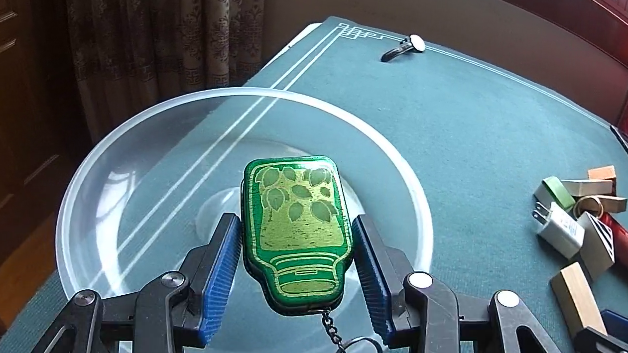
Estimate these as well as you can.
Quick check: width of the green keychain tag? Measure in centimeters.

3.8

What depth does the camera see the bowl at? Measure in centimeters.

20.1

